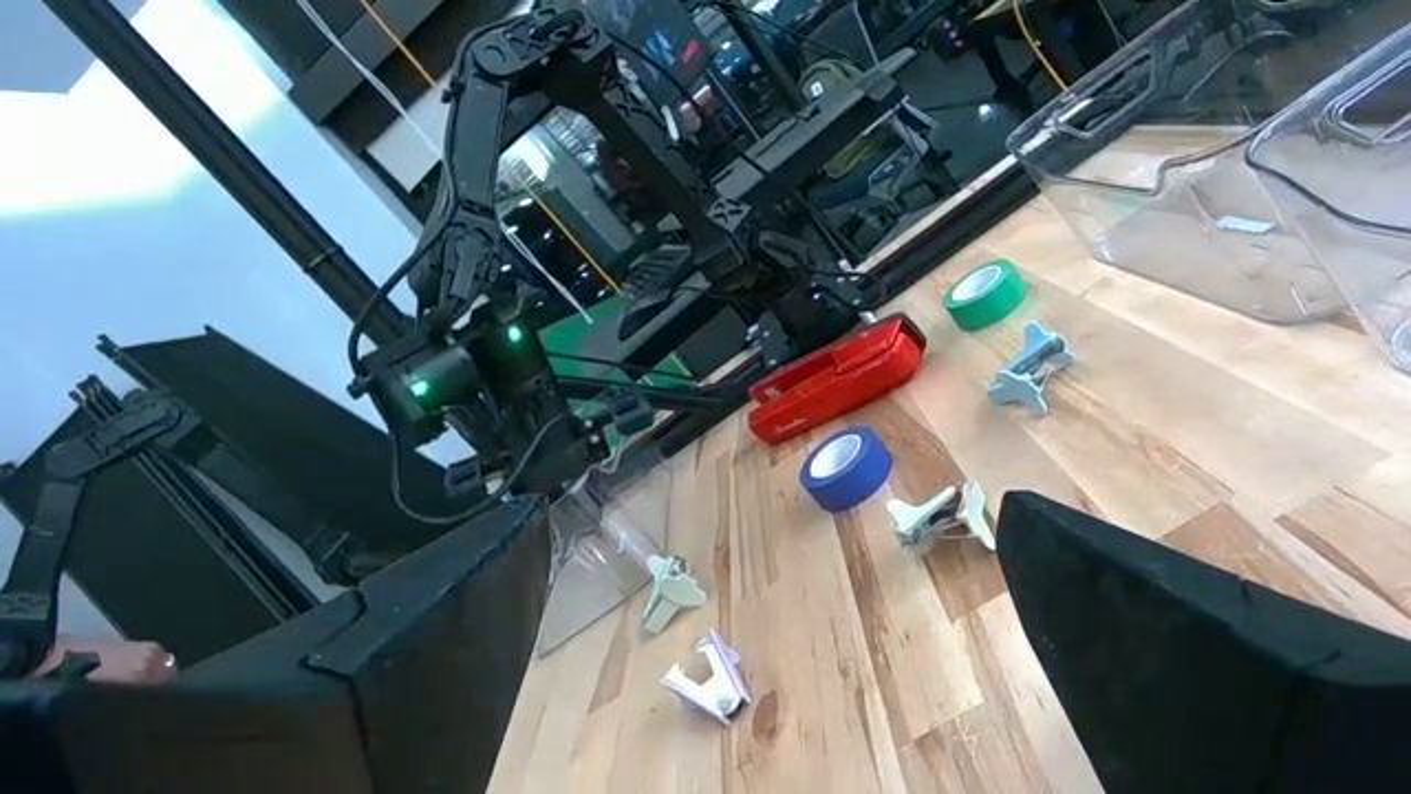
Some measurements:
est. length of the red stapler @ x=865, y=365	16.9 cm
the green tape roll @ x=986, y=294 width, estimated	5.9 cm
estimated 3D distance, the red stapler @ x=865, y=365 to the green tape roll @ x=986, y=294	10.6 cm
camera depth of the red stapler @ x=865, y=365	57.9 cm
